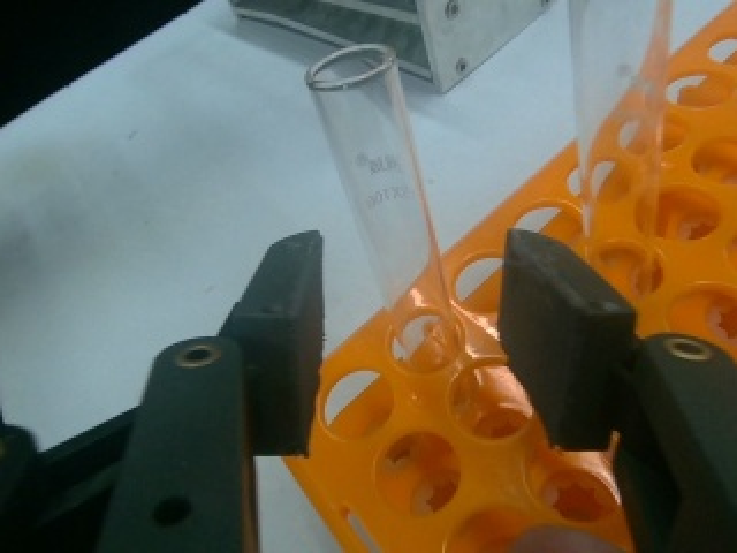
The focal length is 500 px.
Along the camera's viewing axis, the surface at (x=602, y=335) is 7.0 cm out.
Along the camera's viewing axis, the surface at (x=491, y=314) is 12.5 cm out.
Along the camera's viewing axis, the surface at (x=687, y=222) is 12.3 cm out.
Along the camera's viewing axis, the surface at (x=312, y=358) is 8.5 cm out.
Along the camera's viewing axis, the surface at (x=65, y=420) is 21.2 cm out.
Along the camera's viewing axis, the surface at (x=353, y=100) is 7.9 cm out.
